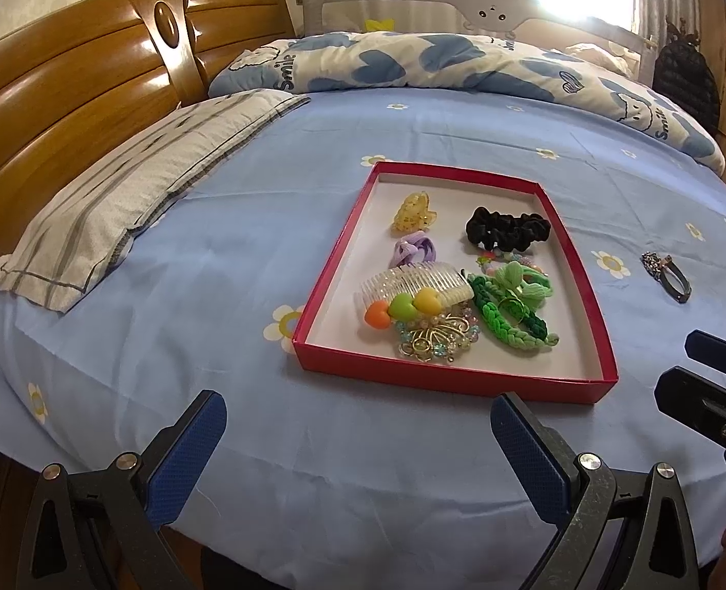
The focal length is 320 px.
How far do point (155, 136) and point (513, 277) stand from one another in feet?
2.398

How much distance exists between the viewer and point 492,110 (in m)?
0.637

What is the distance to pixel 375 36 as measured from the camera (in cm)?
78.3

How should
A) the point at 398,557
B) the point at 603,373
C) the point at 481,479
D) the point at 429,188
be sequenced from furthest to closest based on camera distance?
the point at 429,188 → the point at 603,373 → the point at 481,479 → the point at 398,557

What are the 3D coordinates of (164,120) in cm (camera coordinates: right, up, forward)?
(-53.3, 47.8, 63.8)

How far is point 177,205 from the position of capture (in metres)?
0.399

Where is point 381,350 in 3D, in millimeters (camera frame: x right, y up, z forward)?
(13, -37, 213)

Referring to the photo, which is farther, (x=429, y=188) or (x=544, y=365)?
(x=429, y=188)

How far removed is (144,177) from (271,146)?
0.773 feet

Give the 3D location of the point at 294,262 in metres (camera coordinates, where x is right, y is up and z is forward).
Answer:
(-0.063, 0.030, 0.286)

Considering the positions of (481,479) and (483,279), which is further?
(483,279)

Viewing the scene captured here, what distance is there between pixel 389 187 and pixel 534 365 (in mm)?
275

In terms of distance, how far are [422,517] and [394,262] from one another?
200 mm

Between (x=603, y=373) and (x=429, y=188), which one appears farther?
(x=429, y=188)

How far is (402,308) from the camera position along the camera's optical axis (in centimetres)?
20.8

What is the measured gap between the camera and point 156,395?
0.621ft

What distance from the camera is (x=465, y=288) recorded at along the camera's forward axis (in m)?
0.227

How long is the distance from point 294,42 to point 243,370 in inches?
42.79

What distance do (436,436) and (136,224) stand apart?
43.5cm

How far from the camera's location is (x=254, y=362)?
0.683 feet

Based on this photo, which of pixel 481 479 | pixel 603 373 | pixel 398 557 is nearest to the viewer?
pixel 398 557

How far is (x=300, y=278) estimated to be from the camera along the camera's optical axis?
0.884ft

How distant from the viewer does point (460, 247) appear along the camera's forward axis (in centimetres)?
29.4
